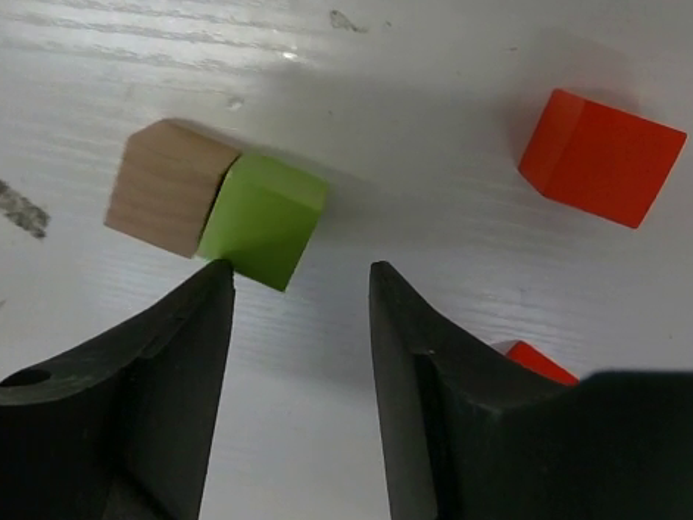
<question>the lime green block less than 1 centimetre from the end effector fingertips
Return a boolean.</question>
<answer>false</answer>
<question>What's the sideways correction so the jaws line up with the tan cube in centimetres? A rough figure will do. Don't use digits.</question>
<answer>three centimetres to the left</answer>
